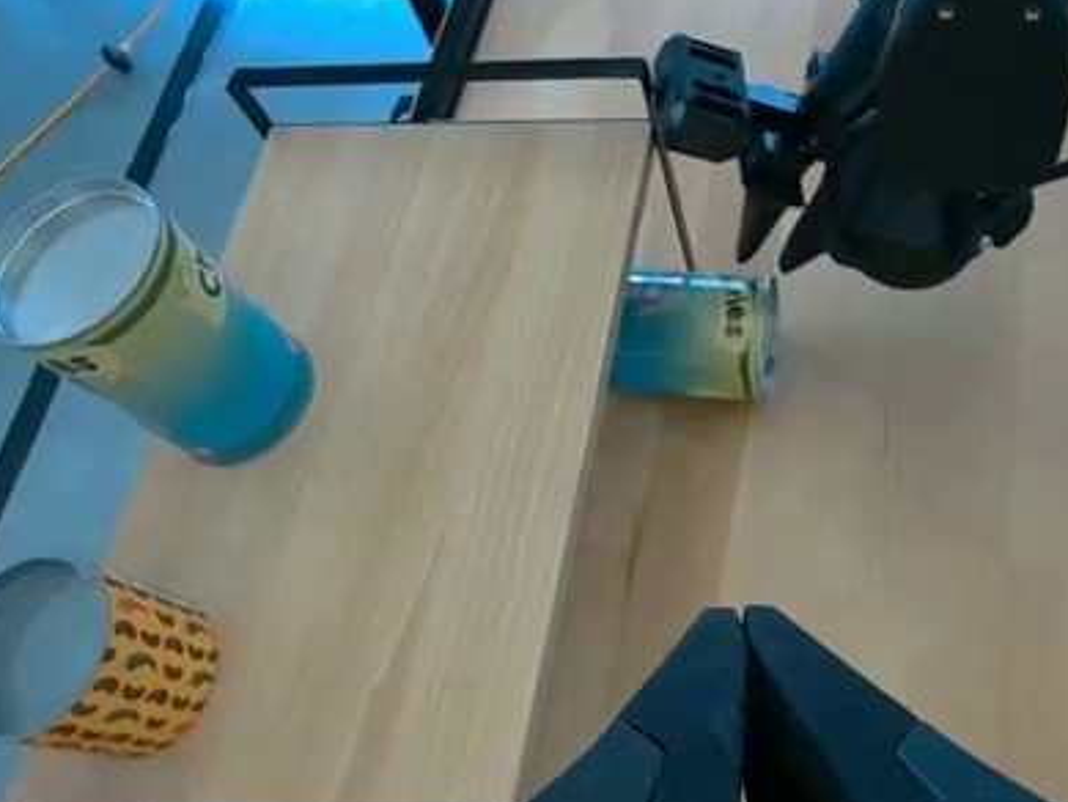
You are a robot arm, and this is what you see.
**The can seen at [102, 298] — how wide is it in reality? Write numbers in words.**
Six centimetres.

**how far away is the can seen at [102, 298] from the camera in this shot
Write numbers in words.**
Twenty-nine centimetres.

